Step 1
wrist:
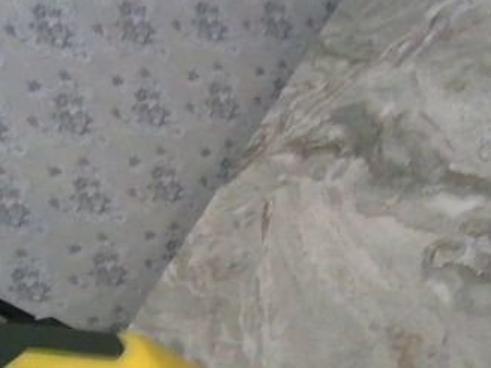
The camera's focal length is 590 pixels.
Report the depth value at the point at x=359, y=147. Depth: 19.5 inches.
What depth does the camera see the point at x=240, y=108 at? That's 27.5 inches.
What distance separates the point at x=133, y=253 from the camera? Its depth is about 25.9 inches.
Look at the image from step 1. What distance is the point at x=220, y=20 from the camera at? 26.6 inches, roughly.
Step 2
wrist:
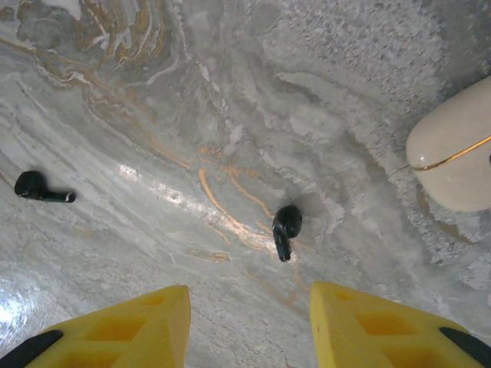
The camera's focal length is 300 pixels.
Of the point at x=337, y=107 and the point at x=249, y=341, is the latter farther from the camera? Yes
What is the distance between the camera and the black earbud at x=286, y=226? Roughly 5.5 inches.
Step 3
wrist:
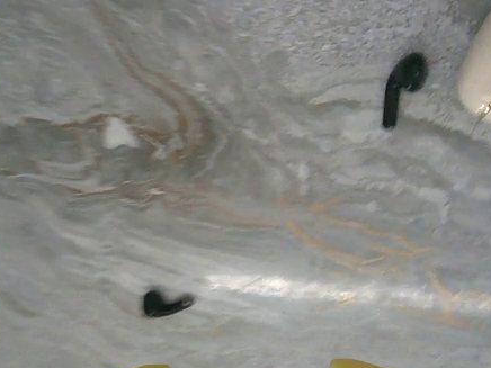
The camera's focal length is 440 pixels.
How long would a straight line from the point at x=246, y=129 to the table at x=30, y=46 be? Roughly 5.3 inches in a straight line.
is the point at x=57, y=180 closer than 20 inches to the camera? Yes
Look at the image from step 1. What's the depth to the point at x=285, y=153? It's roughly 22.8 inches from the lens.
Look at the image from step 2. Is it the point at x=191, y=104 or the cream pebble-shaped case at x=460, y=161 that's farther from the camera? The point at x=191, y=104.
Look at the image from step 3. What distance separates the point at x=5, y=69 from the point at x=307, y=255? Somewhere around 8.1 inches.
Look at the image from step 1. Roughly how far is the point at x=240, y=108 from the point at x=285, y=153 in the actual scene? I'd say 5.6 inches.
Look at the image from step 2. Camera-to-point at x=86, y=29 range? Roughly 5.6 inches from the viewpoint.
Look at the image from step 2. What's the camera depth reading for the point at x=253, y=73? Looks like 5.3 inches.
